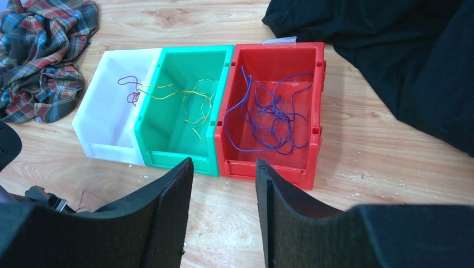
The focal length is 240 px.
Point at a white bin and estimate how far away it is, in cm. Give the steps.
Pixel: (104, 119)
Edges: (105, 159), (122, 50)
Apparent span = sqrt((122 - 105)^2 + (159 - 50)^2) = 110 px
True span ≈ 18.5 cm
Depth = focal length * true span / apparent span = 240 * 18.5 / 110 = 40.4 cm
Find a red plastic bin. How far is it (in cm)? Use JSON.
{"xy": [272, 61], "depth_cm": 34.3}
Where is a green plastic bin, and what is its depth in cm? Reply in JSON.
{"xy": [170, 142], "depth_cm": 39.7}
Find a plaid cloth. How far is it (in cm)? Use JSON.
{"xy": [48, 28], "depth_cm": 53.9}
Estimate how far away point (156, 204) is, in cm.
8.0
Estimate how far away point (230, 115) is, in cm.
31.3
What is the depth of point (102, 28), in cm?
58.3
